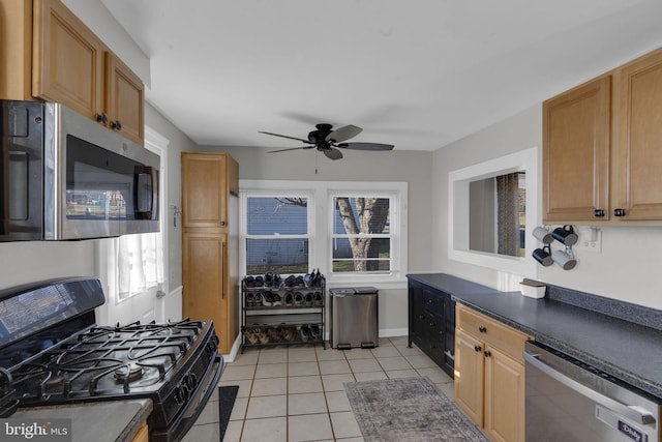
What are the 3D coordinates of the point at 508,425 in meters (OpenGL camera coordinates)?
(1.07, -1.24, -2.08)

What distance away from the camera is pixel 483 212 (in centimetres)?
422

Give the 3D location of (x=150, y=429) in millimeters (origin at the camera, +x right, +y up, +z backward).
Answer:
(-583, -672, -1109)

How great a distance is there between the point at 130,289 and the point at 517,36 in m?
2.83

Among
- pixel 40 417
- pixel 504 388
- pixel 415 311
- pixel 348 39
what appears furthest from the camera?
pixel 415 311

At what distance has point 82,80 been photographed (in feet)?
4.15

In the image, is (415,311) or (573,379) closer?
(573,379)

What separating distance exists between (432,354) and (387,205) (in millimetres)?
1945

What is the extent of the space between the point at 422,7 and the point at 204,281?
3.16m

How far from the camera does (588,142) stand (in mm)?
1993

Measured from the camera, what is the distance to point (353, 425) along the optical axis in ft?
8.34

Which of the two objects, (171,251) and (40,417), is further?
(171,251)

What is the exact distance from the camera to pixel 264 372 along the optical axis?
11.4 feet

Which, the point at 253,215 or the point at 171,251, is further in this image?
the point at 253,215

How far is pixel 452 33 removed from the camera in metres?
1.72

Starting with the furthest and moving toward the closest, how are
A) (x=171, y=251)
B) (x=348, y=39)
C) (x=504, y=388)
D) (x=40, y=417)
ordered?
(x=171, y=251) → (x=504, y=388) → (x=348, y=39) → (x=40, y=417)

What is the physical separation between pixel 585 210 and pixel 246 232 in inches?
138

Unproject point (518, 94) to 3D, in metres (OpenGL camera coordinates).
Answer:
(1.39, 0.94, -2.55)

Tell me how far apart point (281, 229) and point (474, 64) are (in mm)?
3000

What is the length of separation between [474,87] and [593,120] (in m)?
0.76

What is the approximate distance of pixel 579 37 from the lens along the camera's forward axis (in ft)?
5.77

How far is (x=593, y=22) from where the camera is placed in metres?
1.62

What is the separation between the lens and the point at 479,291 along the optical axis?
3182 millimetres
